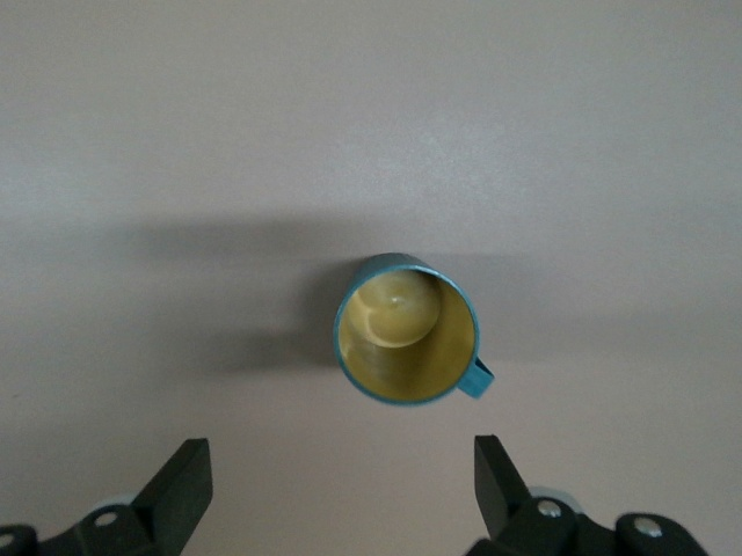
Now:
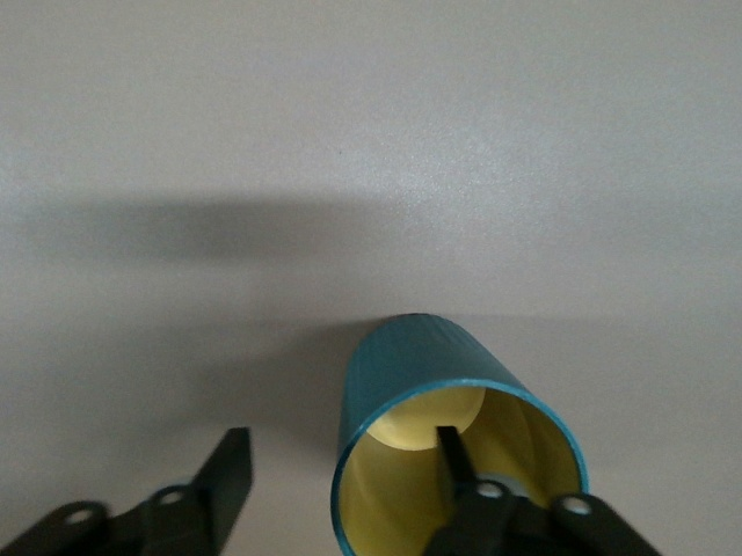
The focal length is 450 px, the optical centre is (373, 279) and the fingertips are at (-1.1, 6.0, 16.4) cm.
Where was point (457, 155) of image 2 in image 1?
[415, 146]
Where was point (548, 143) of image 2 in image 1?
[476, 135]
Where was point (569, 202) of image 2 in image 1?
[493, 175]
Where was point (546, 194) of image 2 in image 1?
[477, 170]
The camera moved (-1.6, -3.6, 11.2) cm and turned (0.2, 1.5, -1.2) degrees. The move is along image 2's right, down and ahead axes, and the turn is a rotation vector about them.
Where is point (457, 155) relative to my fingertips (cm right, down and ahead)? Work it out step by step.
Match in image 1: (415, 146)
Lens distortion: small
Corrected for the turn = (415, 146) rotated by (-0.2, -1.5, 1.2) degrees = (406, 149)
Disparity in x = 406 - 457 = -51 px
Pixels from centre = 406 - 373 = 33 px
Depth = (focal length × move right - pixels from centre × move ahead) / disparity = (450 × (-1.6) - 33 × 11.2) / (-51) = (-720 - 369.6) / (-51) = -1089.6 / (-51) = 21.4 cm
Right of the camera = (x - centre x) × depth / focal length = (457 - 373) × 21.4 / 450 = 4.0 cm
Down from the camera = (y - centre y) × depth / focal length = (155 - 279) × 21.4 / 450 = -5.9 cm
Offset = (right, down, depth) - fingertips = (4.0, -5.9, 21.4) - (-1.1, 6.0, 16.4) = (5.1, -11.9, 5.0) cm
Between the fingers? no
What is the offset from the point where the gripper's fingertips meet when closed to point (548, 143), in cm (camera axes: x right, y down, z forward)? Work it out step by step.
Match in image 1: (476, 135)
Lens distortion: small
Corrected for the turn = (476, 135) rotated by (-0.2, -1.5, 1.2) degrees = (467, 140)
Disparity in x = 467 - 548 = -81 px
Pixels from centre = 467 - 373 = 94 px
Depth = (focal length × move right - pixels from centre × move ahead) / disparity = (450 × (-1.6) - 94 × 11.2) / (-81) = (-720 - 1052.8) / (-81) = -1772.8 / (-81) = 21.9 cm
Right of the camera = (x - centre x) × depth / focal length = (548 - 373) × 21.9 / 450 = 8.5 cm
Down from the camera = (y - centre y) × depth / focal length = (143 - 279) × 21.9 / 450 = -6.6 cm
Offset = (right, down, depth) - fingertips = (8.5, -6.6, 21.9) - (-1.1, 6.0, 16.4) = (9.6, -12.6, 5.5) cm
Between the fingers? no
